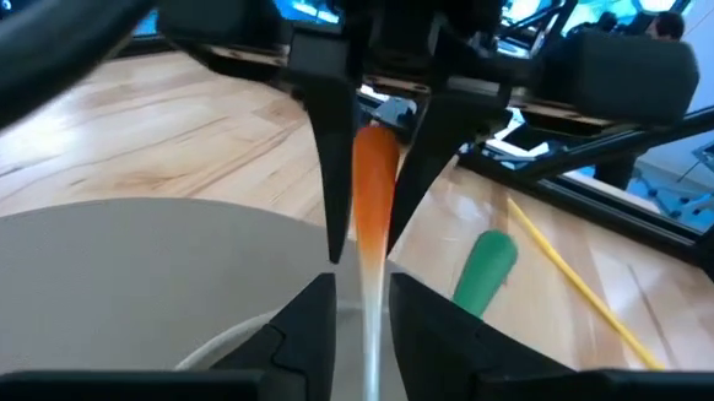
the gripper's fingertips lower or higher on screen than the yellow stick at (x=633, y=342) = higher
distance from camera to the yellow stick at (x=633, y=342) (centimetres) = 30.3
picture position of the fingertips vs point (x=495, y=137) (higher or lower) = lower
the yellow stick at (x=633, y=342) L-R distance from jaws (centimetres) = right by 22.4
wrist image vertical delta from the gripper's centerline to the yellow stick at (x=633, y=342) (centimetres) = down by 13.4
